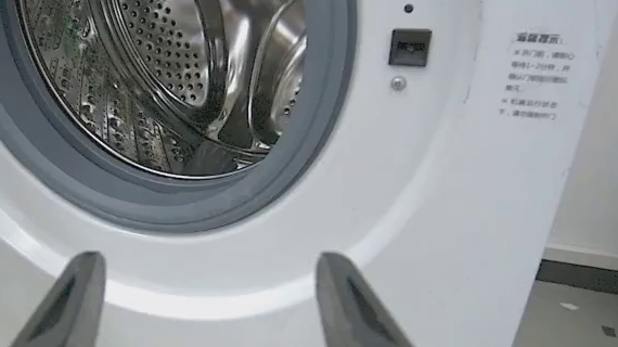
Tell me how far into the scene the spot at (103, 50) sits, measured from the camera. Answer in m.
Maybe 0.752 m.
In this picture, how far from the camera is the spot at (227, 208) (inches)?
16.6 in.
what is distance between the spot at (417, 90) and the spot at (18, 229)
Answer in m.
Roughly 0.388 m in a straight line.
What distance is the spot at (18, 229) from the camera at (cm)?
Roughly 48.5 cm.
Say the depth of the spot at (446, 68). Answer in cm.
Looks like 34.3 cm.
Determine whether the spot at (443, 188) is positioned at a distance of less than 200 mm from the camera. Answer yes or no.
No.
